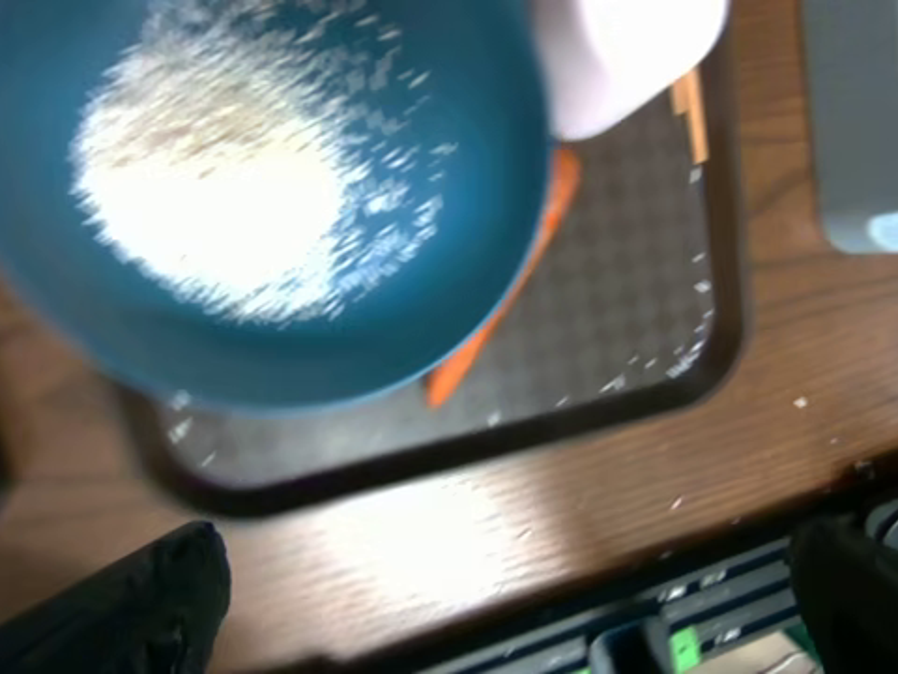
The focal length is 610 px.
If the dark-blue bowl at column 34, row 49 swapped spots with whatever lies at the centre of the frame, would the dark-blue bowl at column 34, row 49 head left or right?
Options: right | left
right

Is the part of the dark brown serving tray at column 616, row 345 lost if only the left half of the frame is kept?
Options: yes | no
yes

